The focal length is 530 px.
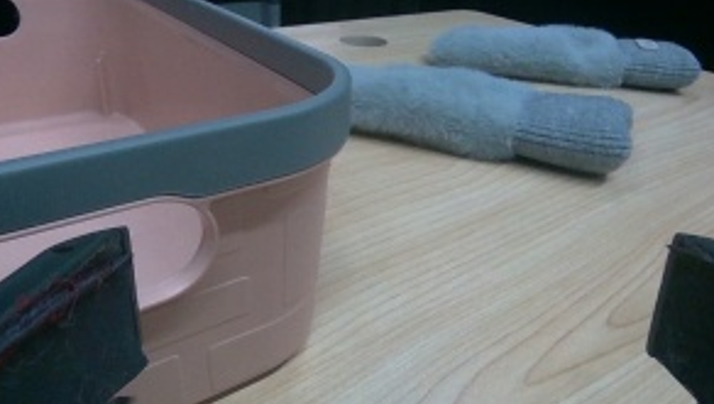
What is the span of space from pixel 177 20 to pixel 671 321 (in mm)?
228

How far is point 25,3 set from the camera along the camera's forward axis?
0.294m

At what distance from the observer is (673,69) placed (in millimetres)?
450

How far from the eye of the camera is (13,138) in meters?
0.308

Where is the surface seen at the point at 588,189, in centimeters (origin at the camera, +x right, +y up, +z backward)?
(12.7, 0.6, -29.7)

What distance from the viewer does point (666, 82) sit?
45.8 cm

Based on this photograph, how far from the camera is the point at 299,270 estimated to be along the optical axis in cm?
15.3

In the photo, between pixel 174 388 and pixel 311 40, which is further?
pixel 311 40

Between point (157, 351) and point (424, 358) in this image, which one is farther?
point (424, 358)

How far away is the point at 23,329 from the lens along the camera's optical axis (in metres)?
0.058

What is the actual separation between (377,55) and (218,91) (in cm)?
32.0

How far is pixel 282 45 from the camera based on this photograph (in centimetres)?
17.2

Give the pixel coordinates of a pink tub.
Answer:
[74, 145]

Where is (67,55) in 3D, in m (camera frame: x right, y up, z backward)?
(-0.172, 0.087, -0.315)

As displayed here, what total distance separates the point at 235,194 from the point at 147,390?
0.200 ft

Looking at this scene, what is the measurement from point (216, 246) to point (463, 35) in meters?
0.403

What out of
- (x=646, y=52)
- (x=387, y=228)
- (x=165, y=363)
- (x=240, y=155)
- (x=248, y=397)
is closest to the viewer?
(x=240, y=155)

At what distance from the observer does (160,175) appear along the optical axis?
0.104 m
